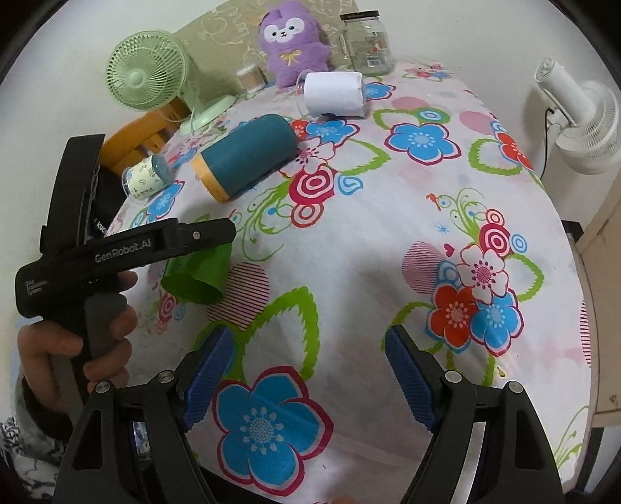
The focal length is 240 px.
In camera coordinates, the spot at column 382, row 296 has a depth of 145 mm.
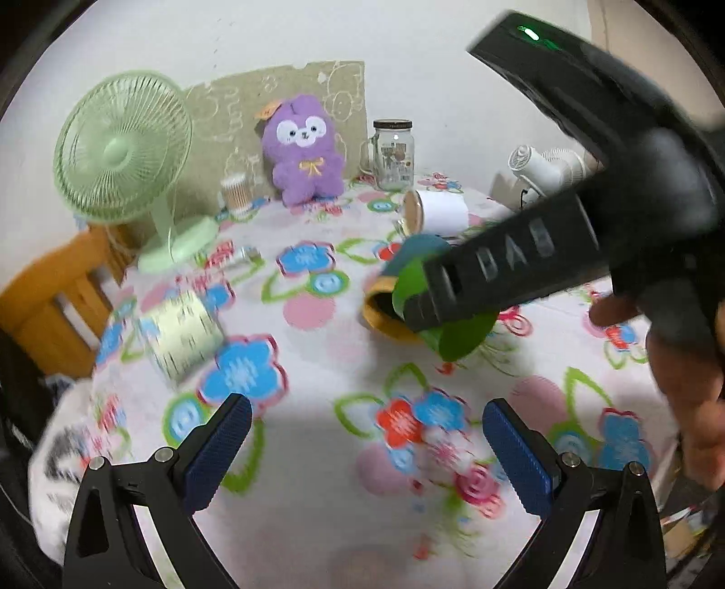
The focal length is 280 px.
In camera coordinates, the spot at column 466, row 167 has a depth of 693 mm.
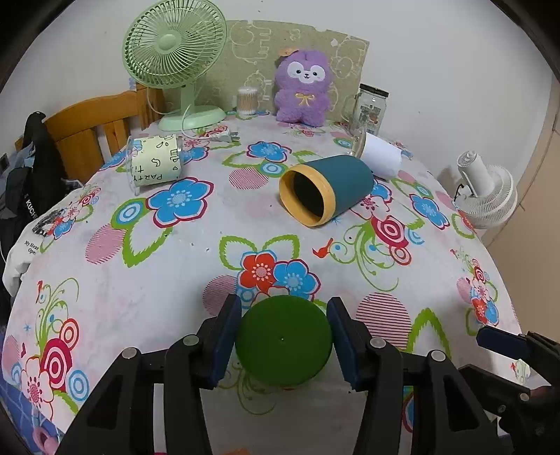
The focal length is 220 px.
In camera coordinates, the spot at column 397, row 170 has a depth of 291 mm.
